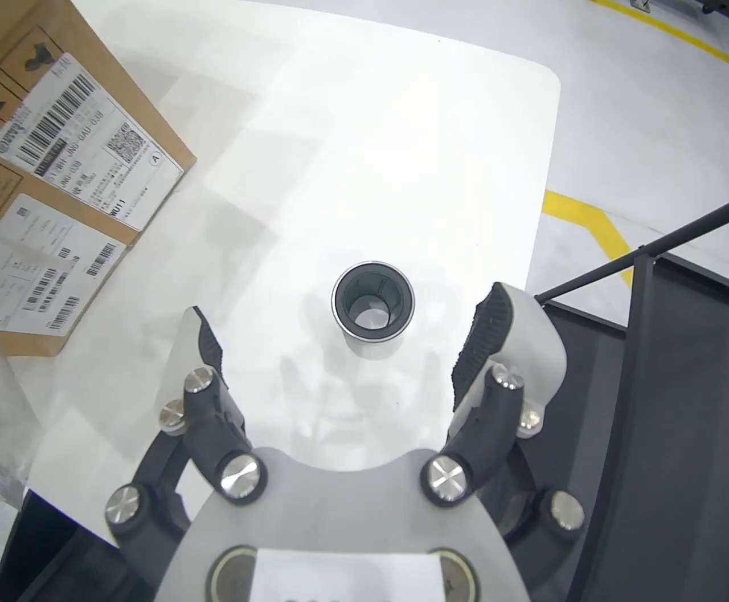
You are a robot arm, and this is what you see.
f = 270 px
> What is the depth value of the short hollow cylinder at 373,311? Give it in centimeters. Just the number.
23.4
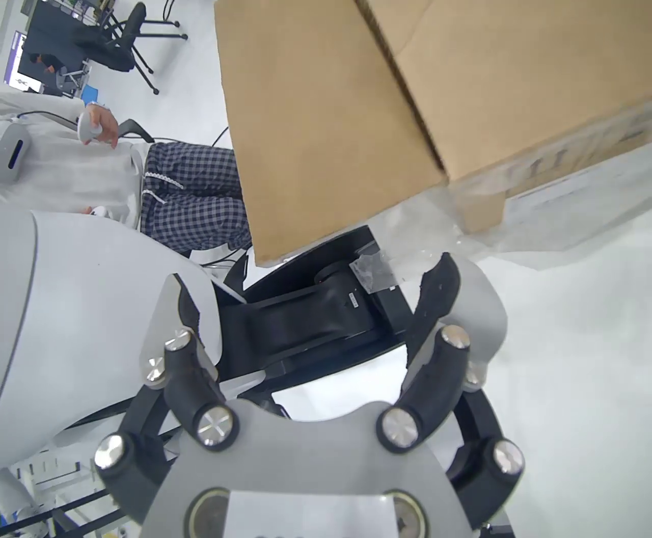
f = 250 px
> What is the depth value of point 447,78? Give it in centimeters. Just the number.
11.0
